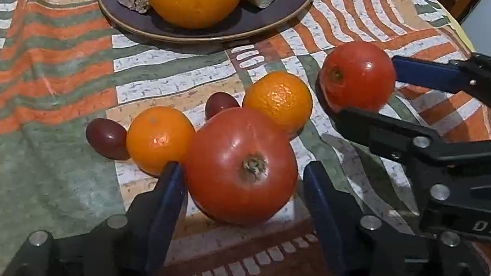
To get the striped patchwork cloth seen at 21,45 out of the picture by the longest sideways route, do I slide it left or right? right
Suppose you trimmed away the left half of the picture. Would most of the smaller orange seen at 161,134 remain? no
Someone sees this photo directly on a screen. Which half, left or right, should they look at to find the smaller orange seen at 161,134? left
